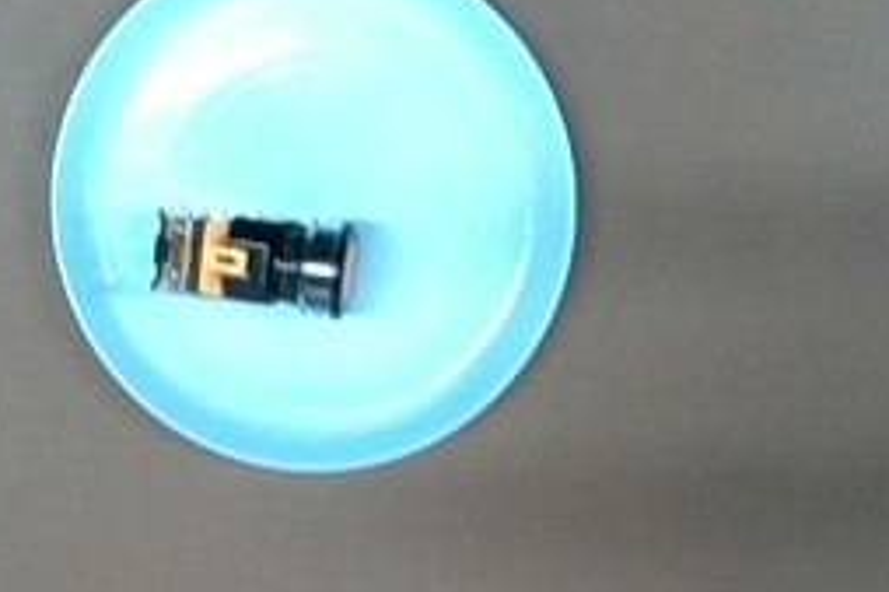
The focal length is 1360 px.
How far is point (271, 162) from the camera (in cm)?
49.1
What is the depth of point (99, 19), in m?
0.483
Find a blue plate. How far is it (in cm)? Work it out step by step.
Pixel: (320, 82)
Endpoints: (54, 204), (572, 204)
Size in the image = 572 - 54 = 518 px
Actual size ~ 18.4 cm
Depth = focal length * actual size / size in the image = 1360 * 18.4 / 518 = 48.3 cm
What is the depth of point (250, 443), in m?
0.511
